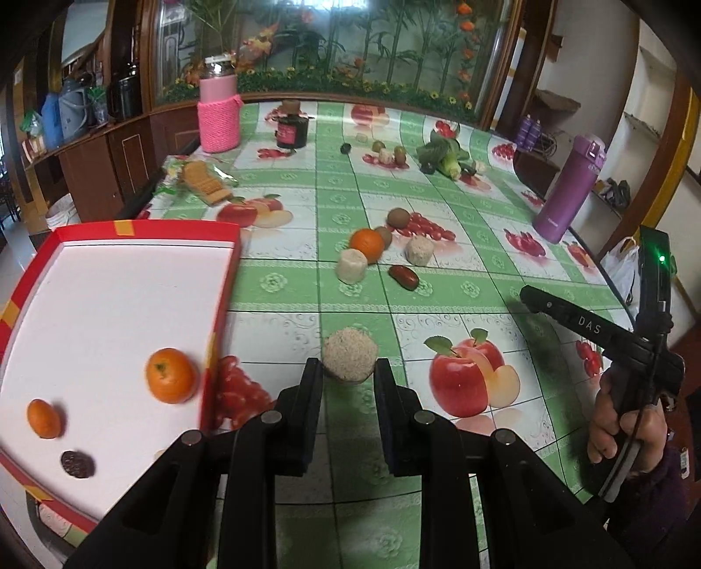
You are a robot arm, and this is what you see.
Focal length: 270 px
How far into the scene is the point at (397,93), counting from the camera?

~106.4 cm

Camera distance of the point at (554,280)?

~30.5 cm

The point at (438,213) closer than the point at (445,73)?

yes

